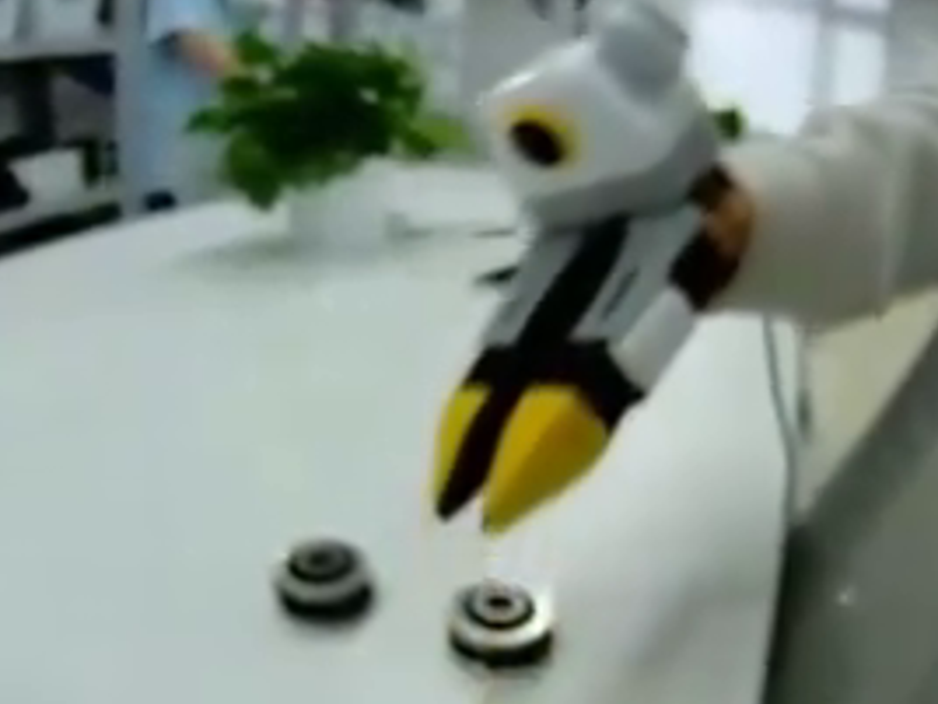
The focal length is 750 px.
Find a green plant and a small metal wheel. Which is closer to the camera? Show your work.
Green plant: at (316, 110), depth ≈ 83.0 cm
Small metal wheel: at (323, 583), depth ≈ 29.8 cm
Compare the depths: 29.8 < 83.0
Closer to the camera: small metal wheel
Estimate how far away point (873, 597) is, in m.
0.293
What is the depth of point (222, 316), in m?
0.688
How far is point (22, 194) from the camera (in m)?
2.080
